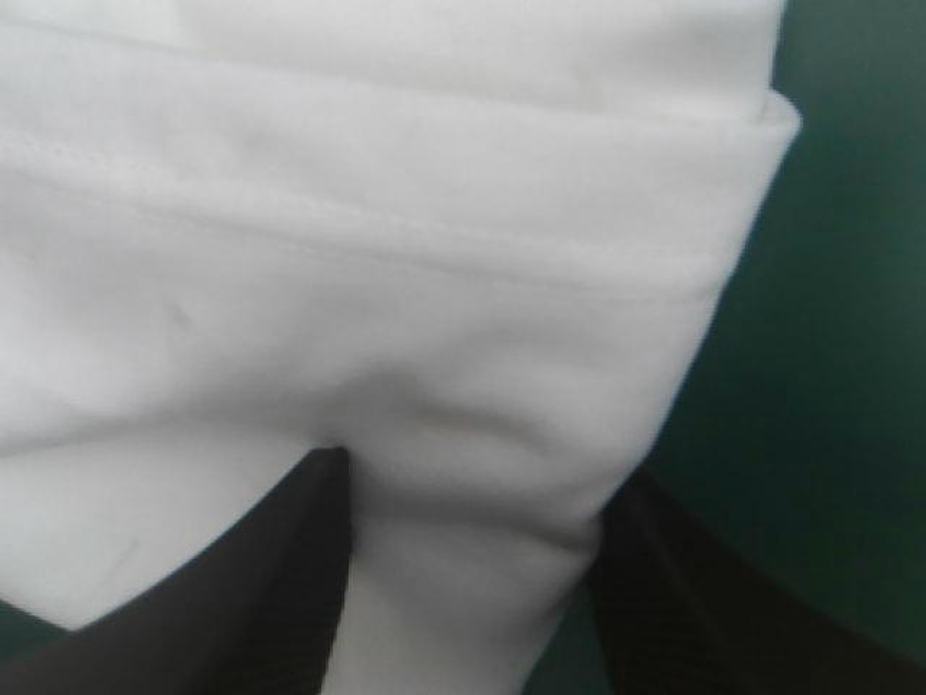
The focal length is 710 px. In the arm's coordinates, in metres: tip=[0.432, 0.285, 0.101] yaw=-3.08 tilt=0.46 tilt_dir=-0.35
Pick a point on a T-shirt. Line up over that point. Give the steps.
T-shirt: at (436, 217)
Where the gripper would land: (477, 493)
Offset right in the picture ≈ -0.007 m
Offset up in the picture ≈ 0.048 m
Picture right, in the arm's axes = (cos(yaw), sin(yaw)) = (cos(-3.08), sin(-3.08)) = (-0.998, -0.062)
Picture up, in the arm's axes = (-sin(yaw), cos(yaw)) = (0.062, -0.998)
Move = offset right × picture right + offset up × picture up = -0.007 × (-0.998, -0.062) + 0.048 × (0.062, -0.998) = (0.010, -0.047) m
Target = tip + move = (0.432, 0.285) + (0.010, -0.047) = (0.442, 0.238) m
Length of the move = √(0.010² + (-0.047)²) = 0.048 m
Lined up before the move (within 0.02 m)? 0.048 ≥ 0.02, so no
